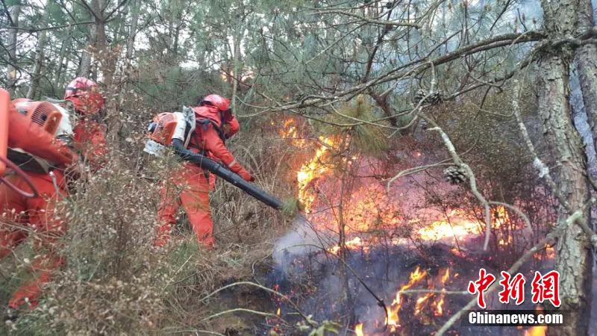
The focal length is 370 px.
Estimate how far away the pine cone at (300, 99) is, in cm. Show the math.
Endpoints: (299, 91), (299, 113)
Real span ≈ 19.5 cm
Span in pixels = 113 - 91 = 22 px
Depth = focal length * real span / span in pixels = 370 * 19.5 / 22 = 328.0 cm
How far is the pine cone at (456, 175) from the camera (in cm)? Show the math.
Endpoints: (443, 175), (466, 175)
Real span ≈ 11.2 cm
Span in pixels = 466 - 443 = 23 px
Depth = focal length * real span / span in pixels = 370 * 11.2 / 23 = 180.2 cm
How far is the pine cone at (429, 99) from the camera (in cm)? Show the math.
Endpoints: (414, 96), (444, 99)
Real span ≈ 20.7 cm
Span in pixels = sqrt((444 - 414)^2 + (99 - 96)^2) = 30 px
Depth = focal length * real span / span in pixels = 370 * 20.7 / 30 = 255.3 cm
